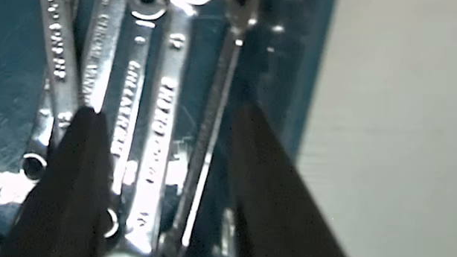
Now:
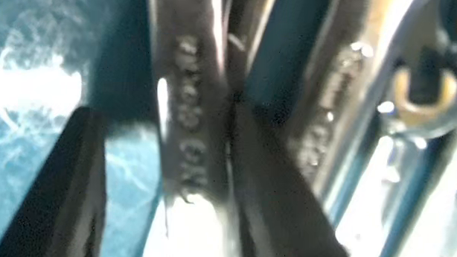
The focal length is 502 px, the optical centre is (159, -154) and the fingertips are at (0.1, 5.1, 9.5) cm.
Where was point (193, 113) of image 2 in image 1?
[55, 12]
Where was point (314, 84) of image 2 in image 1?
out of view
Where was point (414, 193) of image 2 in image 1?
[150, 49]
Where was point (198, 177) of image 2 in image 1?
[59, 42]
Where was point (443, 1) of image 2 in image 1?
out of view
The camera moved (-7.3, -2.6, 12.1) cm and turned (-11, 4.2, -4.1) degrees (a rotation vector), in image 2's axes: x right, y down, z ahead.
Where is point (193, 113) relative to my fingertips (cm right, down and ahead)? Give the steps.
Match in image 1: (55, 12)
Lens distortion: small
With the camera's turn undone = (55, 12) rotated by (11, -4.2, 4.1) degrees = (13, -96)
Parallax in y = -96 - 113 = -209 px
Pixels from centre = -96 - (-154) = 58 px
Depth = (focal length × move down - pixels from centre × move ahead) / parallax = (502 × (-2.6) - 58 × 12.1) / (-209) = (-1305.2 - 701.8) / (-209) = -2007 / (-209) = 9.6 cm
Right of the camera ≈ 0.7 cm
Down from the camera ≈ 4.8 cm
From the fingertips = (right, down, depth) - fingertips = (0.7, 4.8, 9.6) - (0.1, 5.1, 9.5) = (0.6, -0.3, 0.1) cm
Between the fingers? yes
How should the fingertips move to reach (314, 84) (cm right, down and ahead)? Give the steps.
Match in image 1: out of view, so can't triangulate
Depth ≈ 9.5 cm
Right of the camera ≈ 2.9 cm
Down from the camera ≈ 4.2 cm
From the fingertips = (right, down, depth) - fingertips = (2.9, 4.2, 9.5) - (0.1, 5.1, 9.5) = (2.8, -0.9, 0.0) cm
Between the fingers? maybe
